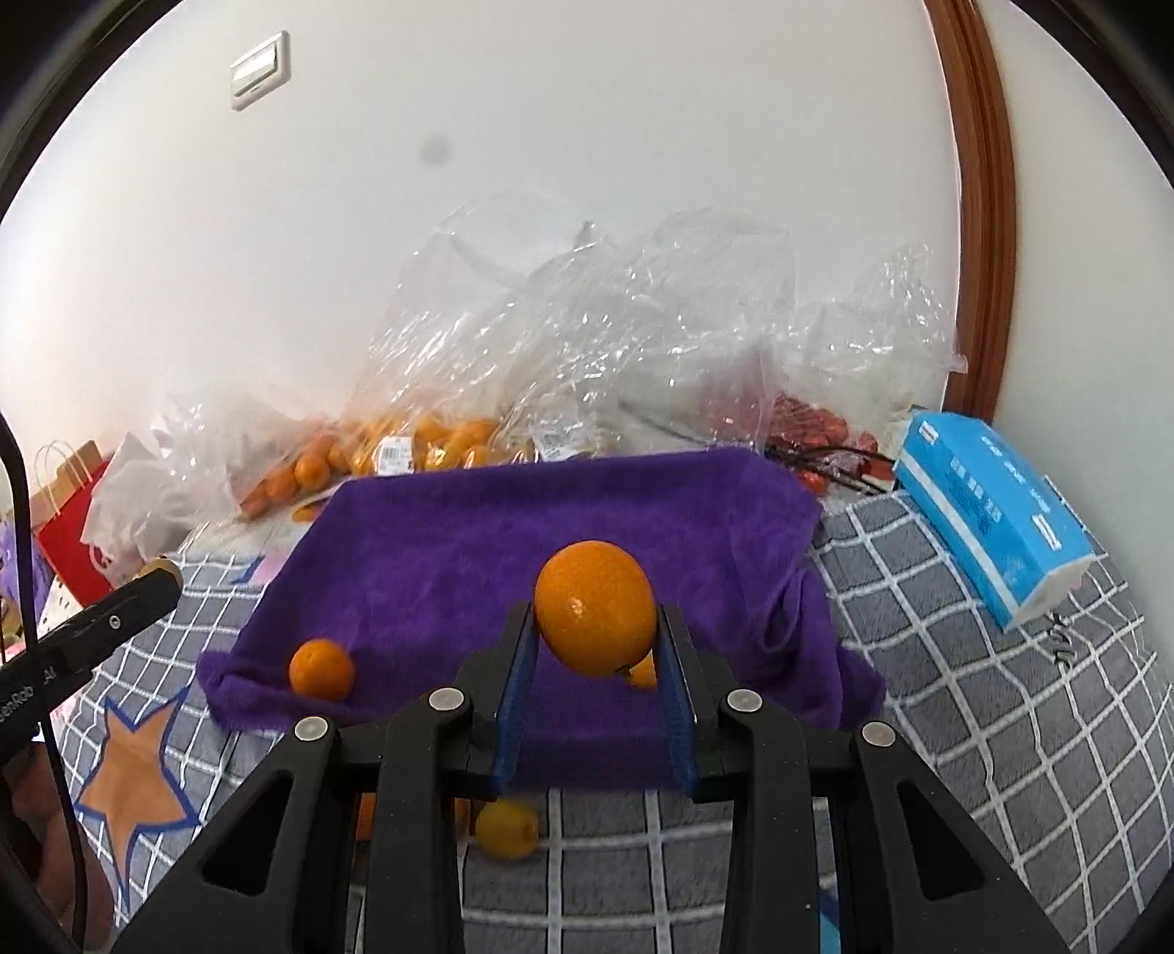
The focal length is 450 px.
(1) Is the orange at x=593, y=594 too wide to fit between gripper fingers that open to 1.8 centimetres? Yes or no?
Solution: Yes
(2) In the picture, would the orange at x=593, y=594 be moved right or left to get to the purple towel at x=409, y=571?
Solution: Left
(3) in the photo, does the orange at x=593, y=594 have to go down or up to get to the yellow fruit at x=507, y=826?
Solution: Down
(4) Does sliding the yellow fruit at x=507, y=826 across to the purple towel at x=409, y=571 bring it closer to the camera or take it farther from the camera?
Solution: Farther
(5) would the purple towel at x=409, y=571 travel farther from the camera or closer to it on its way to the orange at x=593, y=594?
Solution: Closer
